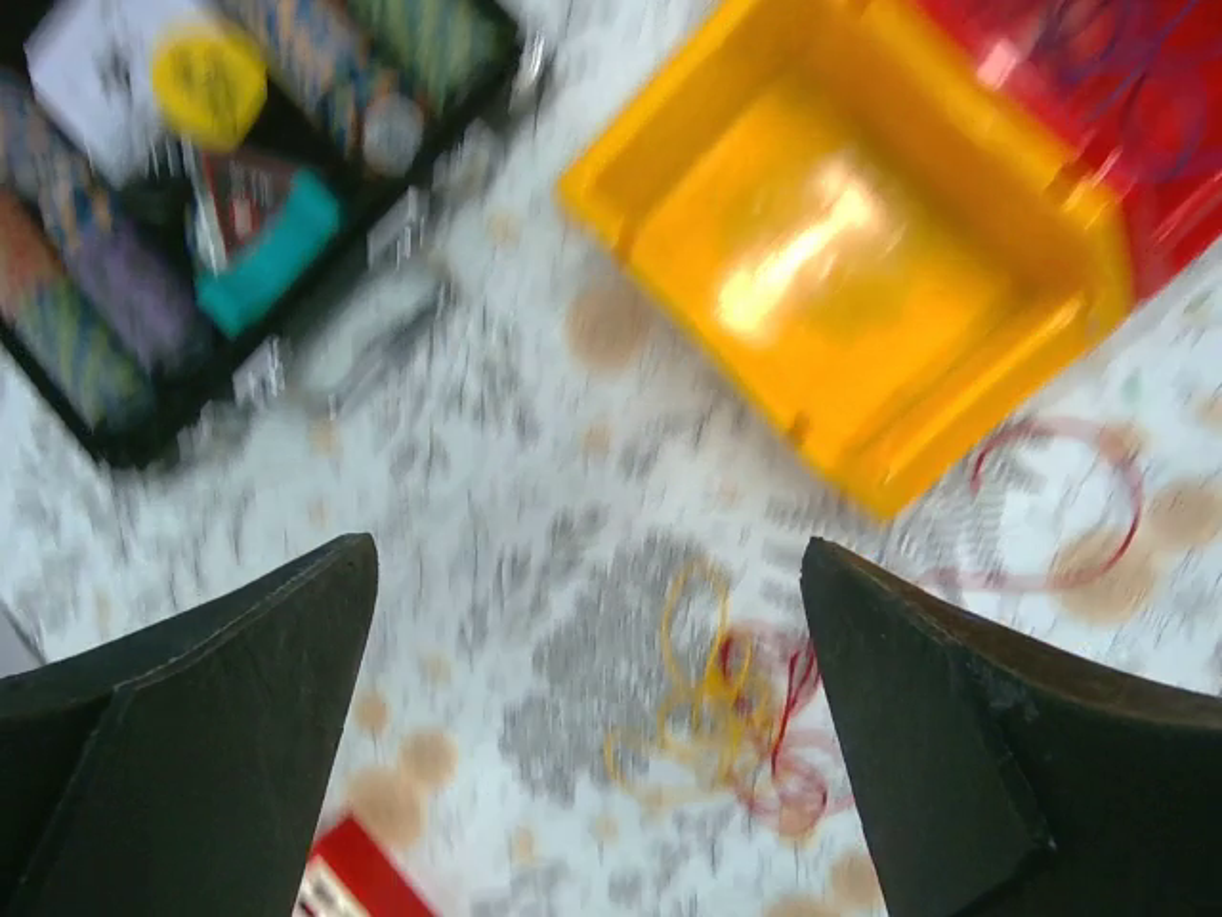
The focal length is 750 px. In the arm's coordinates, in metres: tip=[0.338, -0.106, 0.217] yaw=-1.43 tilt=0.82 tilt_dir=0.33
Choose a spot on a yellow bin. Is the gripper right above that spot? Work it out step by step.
Yellow bin: pixel (875, 239)
Going straight down, the gripper lands at: (680, 472)
Gap right in the image ≈ 0.082 m
Gap up in the image ≈ 0.100 m
Image right, in the arm's axes = (cos(yaw), sin(yaw)) = (cos(-1.43), sin(-1.43)) = (0.140, -0.990)
Image up, in the arm's axes = (-sin(yaw), cos(yaw)) = (0.990, 0.140)
Move = gap right × image right + gap up × image up = 0.082 × (0.140, -0.990) + 0.100 × (0.990, 0.140) = (0.110, -0.067) m
Goal = tip + move = (0.338, -0.106) + (0.110, -0.067) = (0.448, -0.173) m
Distance to move = √(0.110² + (-0.067)²) = 0.129 m
Lined up (within 0.02 m)? 0.129 ≥ 0.02, so no
